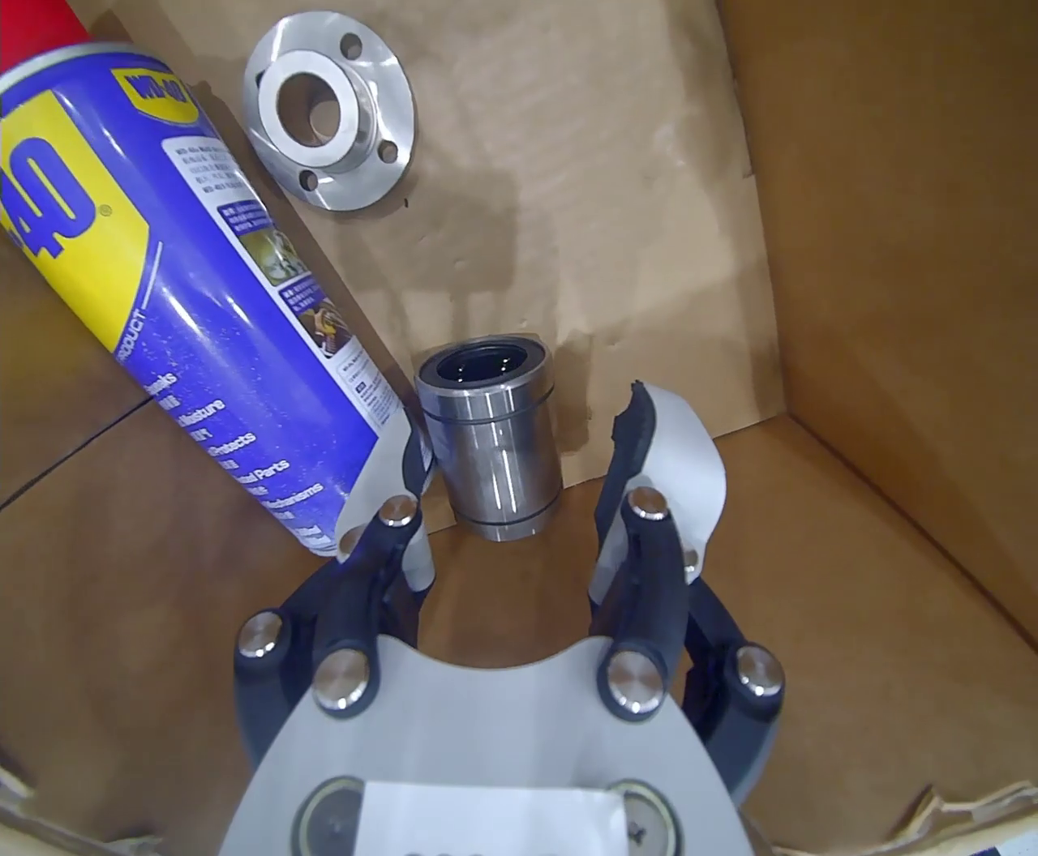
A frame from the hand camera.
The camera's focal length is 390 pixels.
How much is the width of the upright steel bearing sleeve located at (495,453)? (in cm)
4.6 centimetres.
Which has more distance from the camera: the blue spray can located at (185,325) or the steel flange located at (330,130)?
The steel flange.
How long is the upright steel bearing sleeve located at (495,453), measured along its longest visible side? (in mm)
84 millimetres.
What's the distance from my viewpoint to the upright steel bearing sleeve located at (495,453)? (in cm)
14.0 centimetres.
